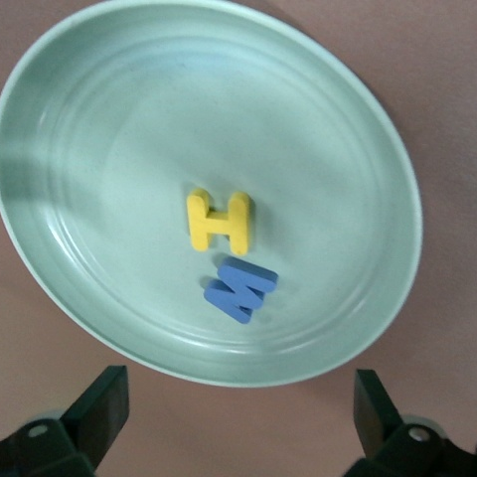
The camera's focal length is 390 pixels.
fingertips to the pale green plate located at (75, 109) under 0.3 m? Yes.
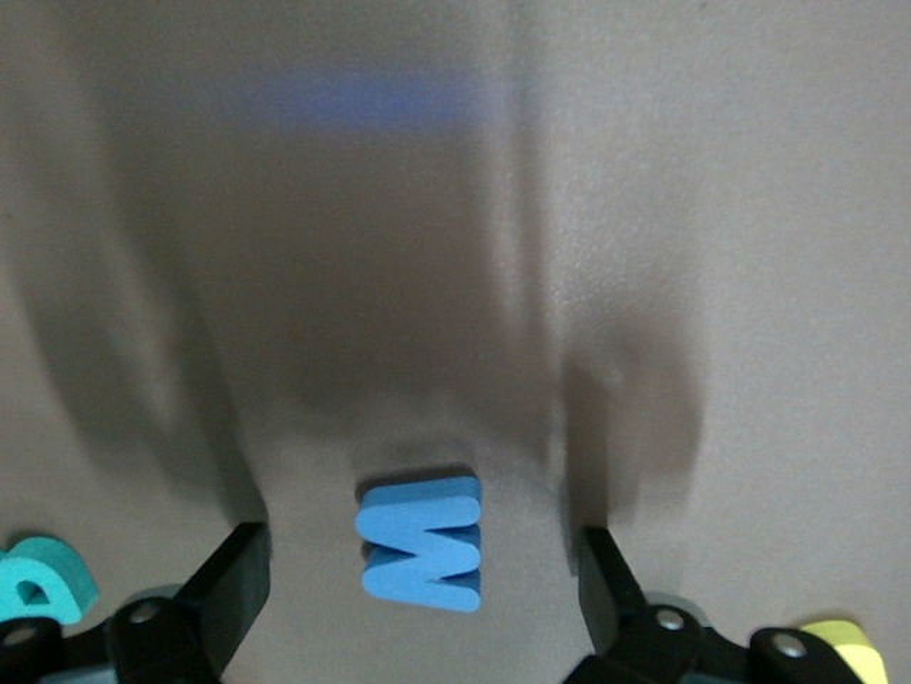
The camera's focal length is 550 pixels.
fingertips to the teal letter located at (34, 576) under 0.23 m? Yes.
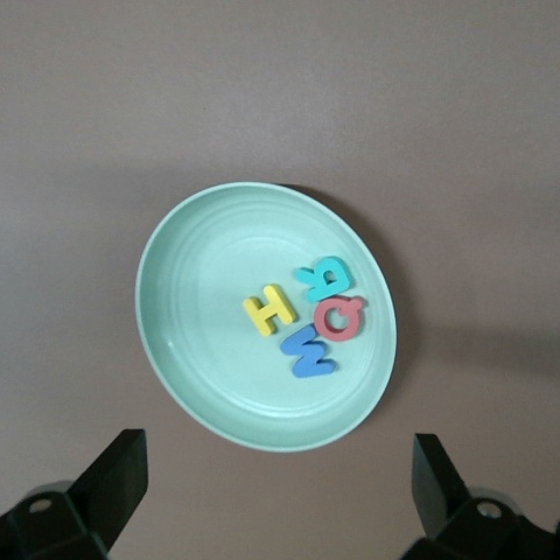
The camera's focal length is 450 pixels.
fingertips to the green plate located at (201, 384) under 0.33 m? Yes.
